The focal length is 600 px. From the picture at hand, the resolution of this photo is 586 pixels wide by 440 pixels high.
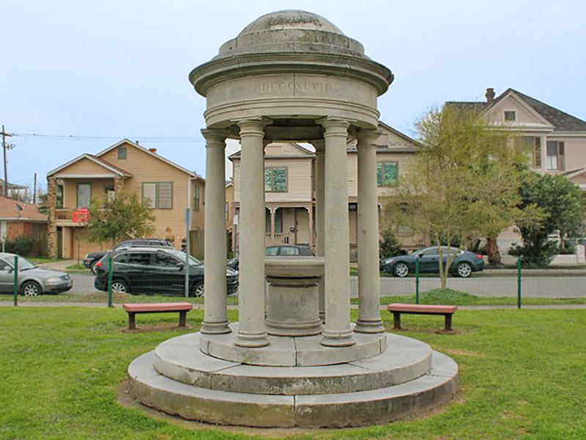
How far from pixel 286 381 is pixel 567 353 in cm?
575

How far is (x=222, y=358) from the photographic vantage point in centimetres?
801

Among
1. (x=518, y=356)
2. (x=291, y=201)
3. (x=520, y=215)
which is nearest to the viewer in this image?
(x=518, y=356)

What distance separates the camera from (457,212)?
771 inches

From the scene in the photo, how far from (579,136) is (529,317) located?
33.3 metres

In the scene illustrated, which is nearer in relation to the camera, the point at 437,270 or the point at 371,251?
the point at 371,251

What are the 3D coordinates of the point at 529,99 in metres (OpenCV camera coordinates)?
(18.33, -9.32, 46.25)

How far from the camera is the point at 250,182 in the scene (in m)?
8.00

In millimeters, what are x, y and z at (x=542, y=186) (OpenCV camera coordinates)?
(13194, -1763, 31625)

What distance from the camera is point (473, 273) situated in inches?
1137

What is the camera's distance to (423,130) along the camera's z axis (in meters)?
29.7

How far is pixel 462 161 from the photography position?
28.7 m

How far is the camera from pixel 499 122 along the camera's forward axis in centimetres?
3678

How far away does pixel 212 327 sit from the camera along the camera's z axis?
353 inches

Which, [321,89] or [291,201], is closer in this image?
[321,89]

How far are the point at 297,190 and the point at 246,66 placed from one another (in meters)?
30.9

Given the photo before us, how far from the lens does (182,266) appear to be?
19.9 meters

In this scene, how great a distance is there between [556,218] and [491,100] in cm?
1819

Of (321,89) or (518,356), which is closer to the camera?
(321,89)

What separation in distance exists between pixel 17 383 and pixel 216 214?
363 centimetres

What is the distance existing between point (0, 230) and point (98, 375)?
41.2 meters

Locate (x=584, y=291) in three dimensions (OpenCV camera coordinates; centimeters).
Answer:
(1053, 258, 2156)

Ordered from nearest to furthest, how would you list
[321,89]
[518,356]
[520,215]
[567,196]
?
[321,89], [518,356], [520,215], [567,196]
